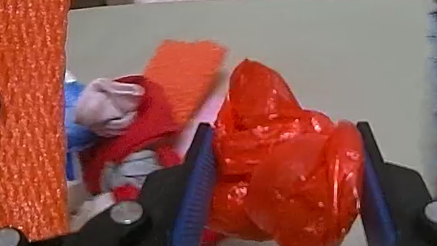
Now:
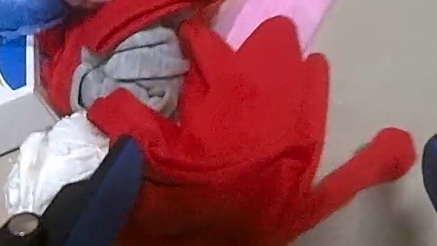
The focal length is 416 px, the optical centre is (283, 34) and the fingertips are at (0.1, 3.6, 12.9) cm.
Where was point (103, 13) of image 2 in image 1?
[116, 141]
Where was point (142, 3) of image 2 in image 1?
[137, 137]
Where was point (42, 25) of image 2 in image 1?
[82, 146]
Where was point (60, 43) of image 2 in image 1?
[93, 156]
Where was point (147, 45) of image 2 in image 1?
[141, 158]
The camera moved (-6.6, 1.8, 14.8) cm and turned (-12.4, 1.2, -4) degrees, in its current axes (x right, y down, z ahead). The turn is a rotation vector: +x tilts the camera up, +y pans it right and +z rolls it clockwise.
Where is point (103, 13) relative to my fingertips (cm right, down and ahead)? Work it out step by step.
In image 1: (116, 141)
Lens distortion: too large to triangulate
Depth by eye: about 15.0 cm
Right of the camera: about -7.0 cm
Down from the camera: about -0.8 cm
Offset = (right, down, depth) - fingertips = (-7.0, -0.8, 15.0) - (0.1, 3.6, 12.9) = (-7.1, -4.4, 2.1) cm
Would the fingertips close on that exact spot? no
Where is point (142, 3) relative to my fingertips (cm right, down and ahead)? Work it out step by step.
In image 1: (137, 137)
Lens distortion: too large to triangulate
Depth by eye: about 15.0 cm
Right of the camera: about -5.3 cm
Down from the camera: about -1.2 cm
Offset = (right, down, depth) - fingertips = (-5.3, -1.2, 15.0) - (0.1, 3.6, 12.9) = (-5.4, -4.8, 2.1) cm
Would the fingertips close on that exact spot? no
